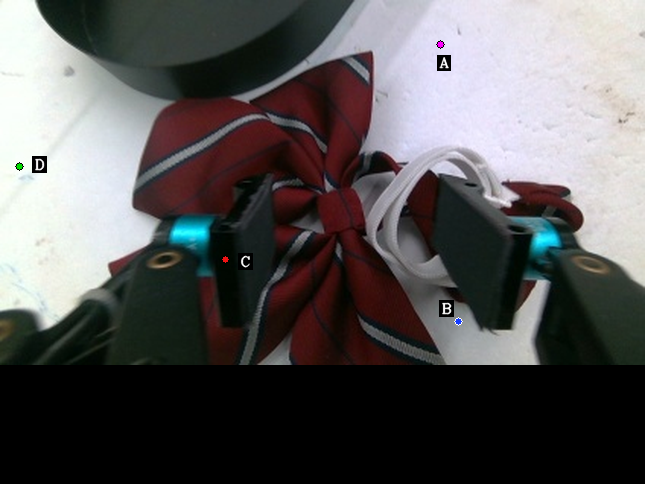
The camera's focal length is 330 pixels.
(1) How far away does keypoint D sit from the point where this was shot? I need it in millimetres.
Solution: Estimated at 164 mm.
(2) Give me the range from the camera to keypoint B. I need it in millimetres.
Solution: Approximately 122 mm.
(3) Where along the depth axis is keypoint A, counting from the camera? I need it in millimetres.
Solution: Depth: 152 mm.
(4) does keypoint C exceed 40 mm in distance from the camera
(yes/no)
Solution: yes
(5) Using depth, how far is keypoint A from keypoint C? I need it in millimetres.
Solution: Best guess: 136 mm.
